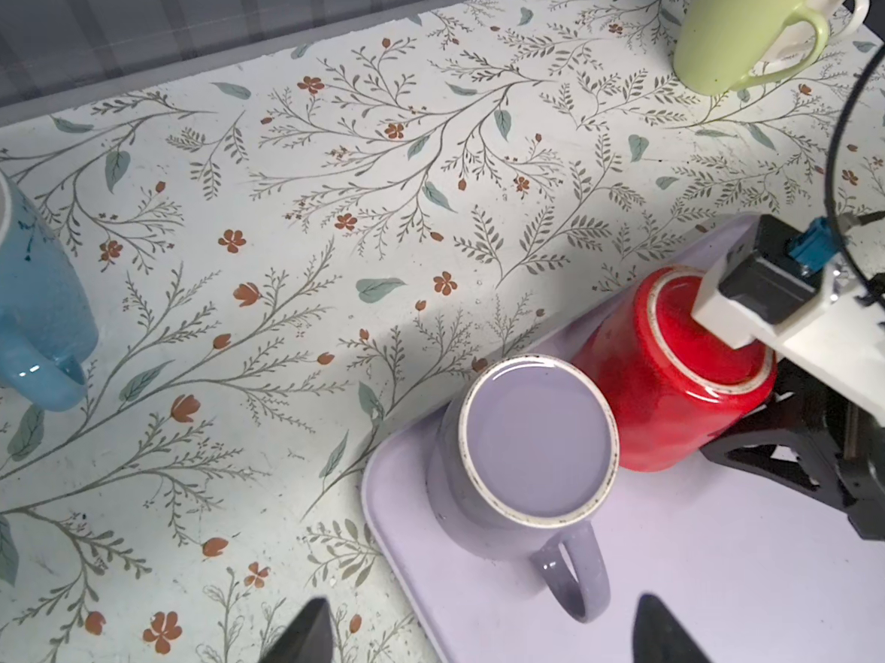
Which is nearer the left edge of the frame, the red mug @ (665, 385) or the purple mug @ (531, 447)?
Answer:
the purple mug
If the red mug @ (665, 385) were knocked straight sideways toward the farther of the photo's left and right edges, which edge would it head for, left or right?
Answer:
left
